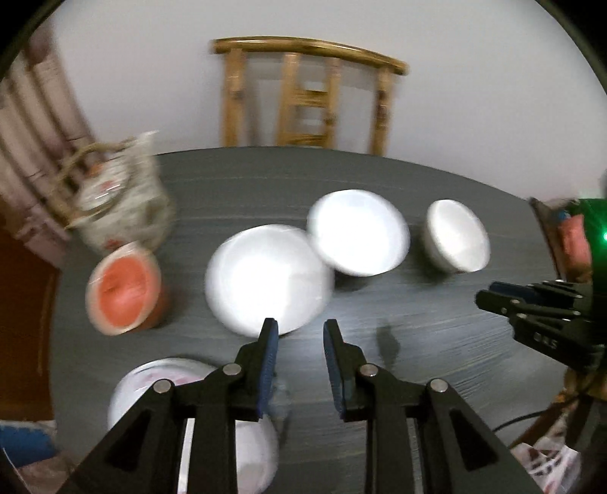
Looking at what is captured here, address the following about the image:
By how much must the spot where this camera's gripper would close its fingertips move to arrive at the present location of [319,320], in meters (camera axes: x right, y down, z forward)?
(0.022, 0.032, 0.125)

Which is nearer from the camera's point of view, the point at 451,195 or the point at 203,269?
the point at 203,269

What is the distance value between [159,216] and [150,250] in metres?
0.042

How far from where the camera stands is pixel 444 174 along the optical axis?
0.397m

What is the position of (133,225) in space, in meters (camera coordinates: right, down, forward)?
(-0.171, -0.036, 0.192)

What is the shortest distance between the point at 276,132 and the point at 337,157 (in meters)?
0.262

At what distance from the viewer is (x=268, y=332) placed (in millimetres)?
103

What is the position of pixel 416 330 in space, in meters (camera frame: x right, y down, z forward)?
(0.149, 0.089, 0.263)

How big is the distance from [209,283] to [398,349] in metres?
0.239

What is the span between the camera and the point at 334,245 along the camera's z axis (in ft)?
0.816

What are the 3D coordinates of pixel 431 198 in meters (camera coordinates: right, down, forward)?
(0.234, -0.110, 0.358)

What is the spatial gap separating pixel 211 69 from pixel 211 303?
0.470m

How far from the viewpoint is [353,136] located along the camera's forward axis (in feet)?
1.738

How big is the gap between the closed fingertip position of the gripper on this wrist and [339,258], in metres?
0.121

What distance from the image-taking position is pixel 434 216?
10.68 inches

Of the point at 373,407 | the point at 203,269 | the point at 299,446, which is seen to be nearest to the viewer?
the point at 373,407

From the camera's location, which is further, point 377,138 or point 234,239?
point 377,138

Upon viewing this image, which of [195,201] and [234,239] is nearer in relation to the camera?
[234,239]

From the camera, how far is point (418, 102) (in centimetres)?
39.9

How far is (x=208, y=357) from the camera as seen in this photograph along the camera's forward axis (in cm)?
22.4

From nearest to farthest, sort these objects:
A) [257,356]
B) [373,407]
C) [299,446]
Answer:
1. [373,407]
2. [257,356]
3. [299,446]

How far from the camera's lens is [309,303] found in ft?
0.748

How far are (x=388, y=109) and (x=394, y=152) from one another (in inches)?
7.98

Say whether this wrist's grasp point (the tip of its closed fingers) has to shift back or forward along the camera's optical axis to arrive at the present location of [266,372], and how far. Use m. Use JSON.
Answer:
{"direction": "back", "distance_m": 0.049}

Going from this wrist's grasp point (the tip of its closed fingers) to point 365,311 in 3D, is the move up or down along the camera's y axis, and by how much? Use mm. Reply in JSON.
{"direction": "down", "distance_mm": 26}

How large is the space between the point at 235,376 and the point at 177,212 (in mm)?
279

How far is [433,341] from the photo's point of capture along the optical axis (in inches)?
10.20
